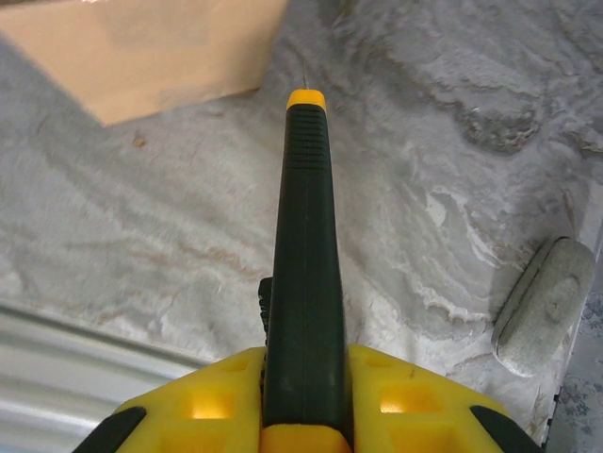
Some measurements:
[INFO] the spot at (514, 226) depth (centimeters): 41
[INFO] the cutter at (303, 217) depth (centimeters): 9
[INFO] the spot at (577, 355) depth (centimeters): 47
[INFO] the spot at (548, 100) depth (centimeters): 42
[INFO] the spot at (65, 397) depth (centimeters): 28
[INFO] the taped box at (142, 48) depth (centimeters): 20
